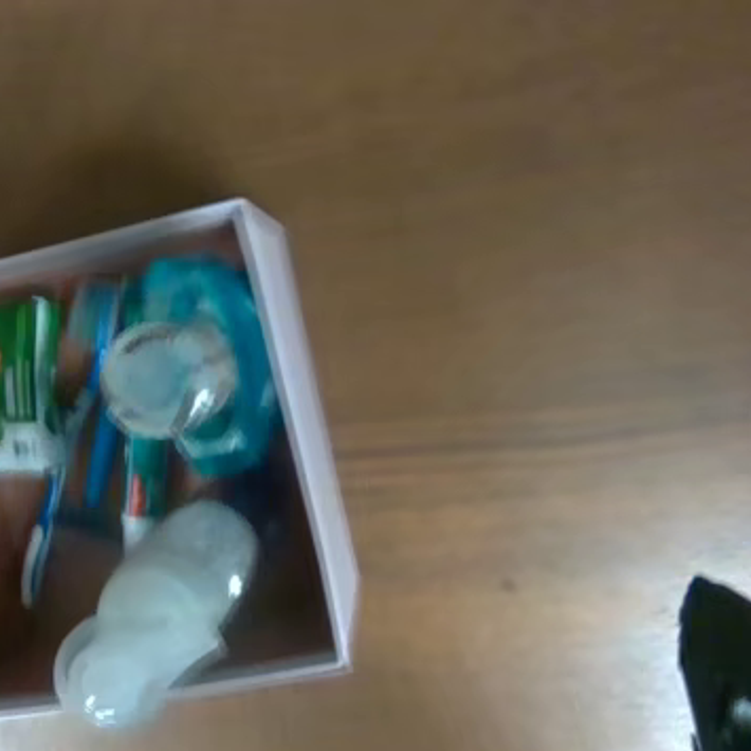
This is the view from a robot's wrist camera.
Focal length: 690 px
what depth is the bottle seen at <149, 642> at
Round it. Answer in a sentence.
The depth at the bottle seen at <149, 642> is 25 cm.
open gripper how much for the bottle seen at <149, 642>? Round it. Answer in a sentence.
The bottle seen at <149, 642> is approximately 5 cm in width.
Could you tell me how long the bottle seen at <149, 642> is in the real world? Round it. Answer in a sentence.
At its longest, the bottle seen at <149, 642> measures roughly 9 cm.
The green packet seen at <3, 331> to the bottle seen at <149, 642>, how far? Round it. Answer in a sentence.
The direct distance between the green packet seen at <3, 331> and the bottle seen at <149, 642> works out to 18 cm.
